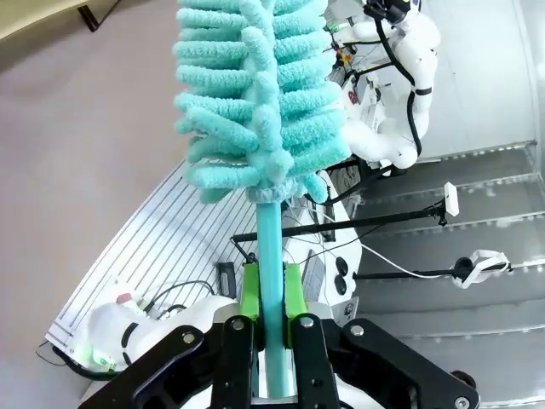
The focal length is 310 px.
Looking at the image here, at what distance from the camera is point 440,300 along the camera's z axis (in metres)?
2.558

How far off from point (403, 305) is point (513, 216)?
159.0 cm

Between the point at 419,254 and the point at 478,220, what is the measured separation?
78.8 centimetres

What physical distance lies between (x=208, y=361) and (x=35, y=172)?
544 millimetres

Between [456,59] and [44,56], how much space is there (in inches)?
130.15

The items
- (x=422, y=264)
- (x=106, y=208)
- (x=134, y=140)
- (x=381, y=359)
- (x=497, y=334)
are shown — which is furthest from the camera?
(x=422, y=264)

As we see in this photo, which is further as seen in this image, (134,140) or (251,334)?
(134,140)

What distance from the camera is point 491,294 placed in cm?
229.0

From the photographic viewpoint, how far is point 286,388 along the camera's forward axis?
0.128 metres

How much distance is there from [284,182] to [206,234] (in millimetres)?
808

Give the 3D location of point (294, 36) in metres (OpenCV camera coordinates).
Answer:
(0.008, -0.065, 0.103)

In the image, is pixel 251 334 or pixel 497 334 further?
pixel 497 334

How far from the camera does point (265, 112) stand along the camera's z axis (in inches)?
3.86

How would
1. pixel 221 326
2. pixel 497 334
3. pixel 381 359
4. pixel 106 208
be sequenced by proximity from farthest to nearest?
pixel 497 334
pixel 106 208
pixel 221 326
pixel 381 359

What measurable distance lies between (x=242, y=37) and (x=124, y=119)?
62.3 cm

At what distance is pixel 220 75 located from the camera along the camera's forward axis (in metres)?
0.099

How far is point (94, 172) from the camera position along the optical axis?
0.546 metres

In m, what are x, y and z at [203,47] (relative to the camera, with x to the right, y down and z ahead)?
(-0.025, -0.058, 0.098)

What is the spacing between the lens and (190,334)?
103mm

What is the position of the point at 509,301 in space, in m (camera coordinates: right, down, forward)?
(2.153, 0.835, 2.147)

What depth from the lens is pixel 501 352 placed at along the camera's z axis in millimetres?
1914

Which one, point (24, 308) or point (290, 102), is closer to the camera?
point (290, 102)

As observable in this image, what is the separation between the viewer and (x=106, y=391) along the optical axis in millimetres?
76
